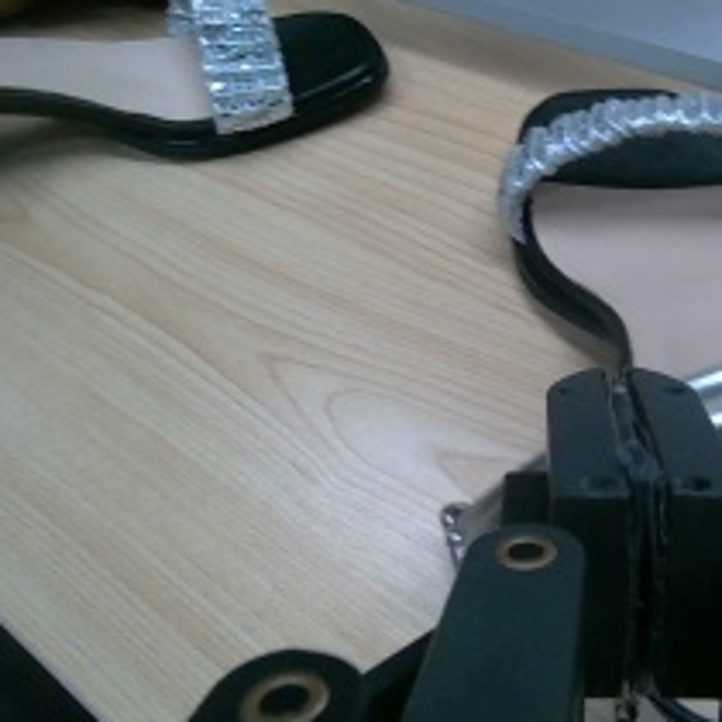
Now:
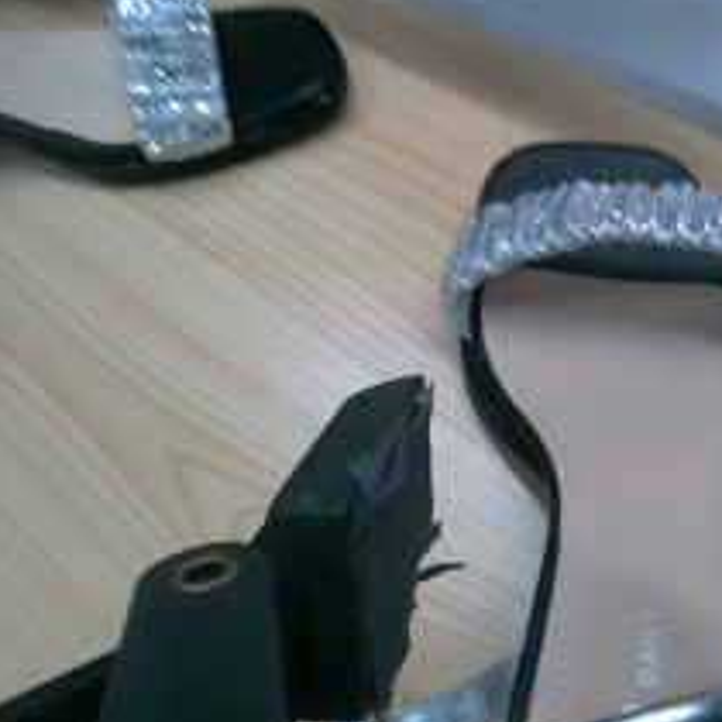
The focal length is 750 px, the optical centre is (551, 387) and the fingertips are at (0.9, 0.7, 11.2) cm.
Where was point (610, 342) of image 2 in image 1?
[647, 231]
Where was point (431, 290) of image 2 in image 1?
[481, 217]
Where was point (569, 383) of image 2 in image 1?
[617, 264]
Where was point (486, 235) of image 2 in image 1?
[535, 145]
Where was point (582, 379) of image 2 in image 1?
[629, 260]
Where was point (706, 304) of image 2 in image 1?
out of view
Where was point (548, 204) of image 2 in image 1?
[587, 115]
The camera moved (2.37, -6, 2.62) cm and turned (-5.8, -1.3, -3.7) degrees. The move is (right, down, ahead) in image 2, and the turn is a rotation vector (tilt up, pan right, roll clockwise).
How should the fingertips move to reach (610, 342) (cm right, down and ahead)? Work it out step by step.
Same point in image 1: (647, 231)
Lens distortion: small
Corrected for the turn = (647, 231) rotated by (5.8, 1.3, 3.7) degrees = (680, 157)
Parallax in y = 157 - 342 = -185 px
Pixels from centre = 157 - 387 = -230 px
Depth = (focal length · move down - pixels from centre · move ahead) / parallax = (750 · (-6) - (-230) · 2.62) / (-185) = (-4500 - (-602.6)) / (-185) = -3897.4 / (-185) = 21.1 cm
Right of the camera = (x - centre x) · depth / focal length = (610 - 551) · 21.1 / 750 = 1.7 cm
Down from the camera = (y - centre y) · depth / focal length = (342 - 387) · 21.1 / 750 = -1.3 cm
Offset = (right, down, depth) - fingertips = (1.7, -1.3, 21.1) - (0.9, 0.7, 11.2) = (0.8, -2.0, 9.9) cm
Between the fingers? no
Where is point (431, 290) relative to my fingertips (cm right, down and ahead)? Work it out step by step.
Same point in image 1: (481, 217)
Lens distortion: small
Corrected for the turn = (481, 217) rotated by (5.8, 1.3, 3.7) degrees = (510, 132)
Parallax in y = 132 - 290 = -158 px
Pixels from centre = 132 - 387 = -255 px
Depth = (focal length · move down - pixels from centre · move ahead) / parallax = (750 · (-6) - (-255) · 2.62) / (-158) = (-4500 - (-668.1)) / (-158) = -3831.9 / (-158) = 24.3 cm
Right of the camera = (x - centre x) · depth / focal length = (431 - 551) · 24.3 / 750 = -3.9 cm
Down from the camera = (y - centre y) · depth / focal length = (290 - 387) · 24.3 / 750 = -3.1 cm
Offset = (right, down, depth) - fingertips = (-3.9, -3.1, 24.3) - (0.9, 0.7, 11.2) = (-4.8, -3.8, 13.1) cm
Between the fingers? no
